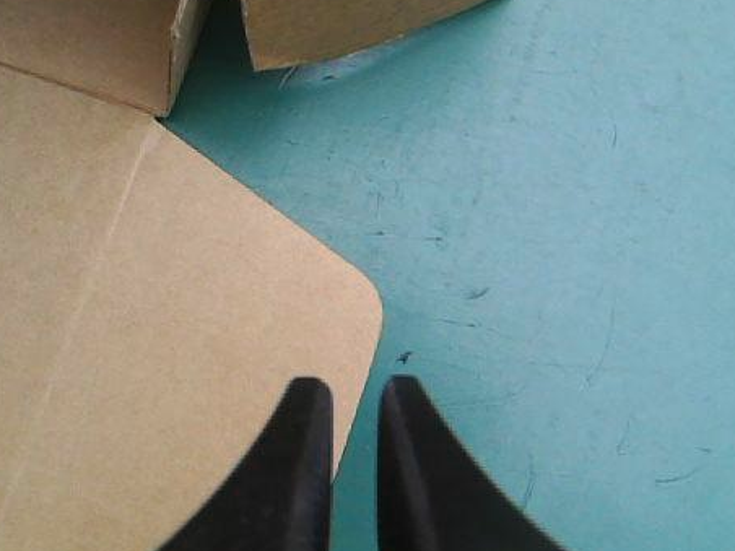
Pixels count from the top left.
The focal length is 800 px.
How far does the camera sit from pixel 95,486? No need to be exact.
26 cm
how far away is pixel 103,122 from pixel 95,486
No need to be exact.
12 cm
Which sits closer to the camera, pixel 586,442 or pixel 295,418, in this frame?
Pixel 295,418
